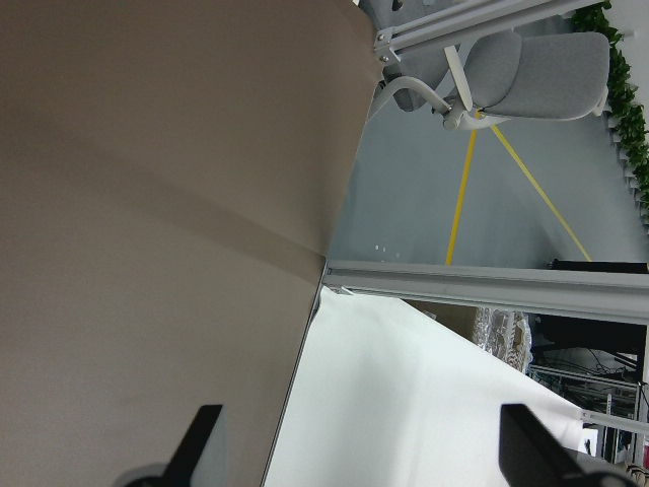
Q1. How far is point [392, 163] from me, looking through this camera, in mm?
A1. 2097

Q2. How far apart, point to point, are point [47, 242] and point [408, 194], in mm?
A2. 1931

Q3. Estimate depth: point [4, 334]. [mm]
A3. 340

